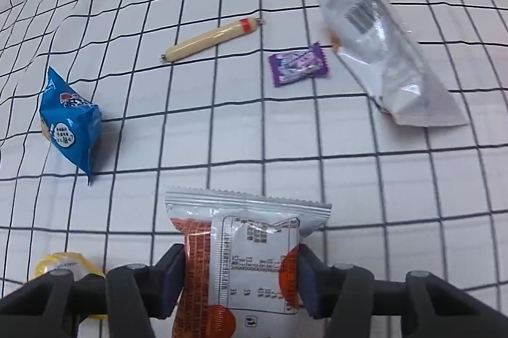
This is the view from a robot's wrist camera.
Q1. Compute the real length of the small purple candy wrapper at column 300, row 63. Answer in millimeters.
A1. 43

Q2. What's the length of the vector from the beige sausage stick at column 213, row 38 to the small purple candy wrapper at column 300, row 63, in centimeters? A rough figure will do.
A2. 8

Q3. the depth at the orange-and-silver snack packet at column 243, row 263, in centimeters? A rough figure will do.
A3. 13

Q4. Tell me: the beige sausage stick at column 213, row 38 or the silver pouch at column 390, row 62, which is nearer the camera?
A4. silver pouch

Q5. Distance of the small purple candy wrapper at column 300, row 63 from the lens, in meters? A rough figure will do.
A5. 0.25

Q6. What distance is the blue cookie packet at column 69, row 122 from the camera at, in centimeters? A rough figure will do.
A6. 23

